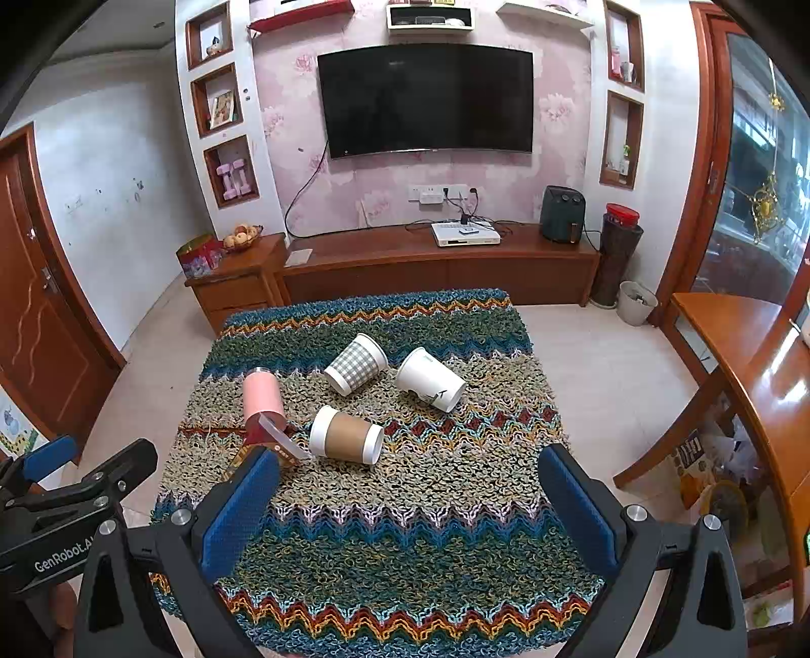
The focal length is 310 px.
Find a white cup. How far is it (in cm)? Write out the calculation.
Position in the image: (423, 375)
Edges: (402, 363), (460, 397)
Apparent size = √((460 − 402)² + (397 − 363)²) = 67 px
Physical size ≈ 9.4 cm
Depth = focal length × physical size ÷ apparent size = 310 × 9.4 ÷ 67 = 43.5 cm
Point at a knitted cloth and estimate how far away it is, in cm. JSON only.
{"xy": [440, 549], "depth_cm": 32.2}
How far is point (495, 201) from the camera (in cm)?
161.1
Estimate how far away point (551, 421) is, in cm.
43.2
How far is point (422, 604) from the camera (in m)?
0.27
